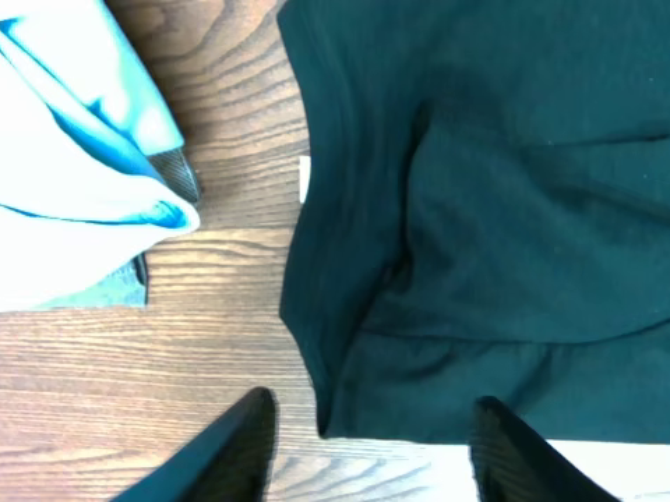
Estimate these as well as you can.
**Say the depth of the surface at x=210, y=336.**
30.0 cm or so.

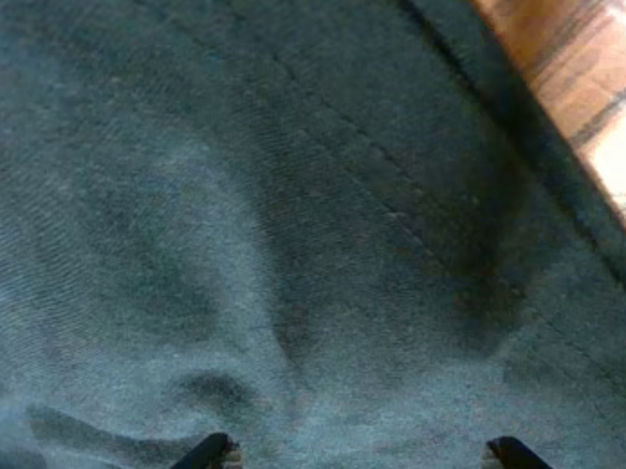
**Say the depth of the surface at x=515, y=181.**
7.3 cm or so.

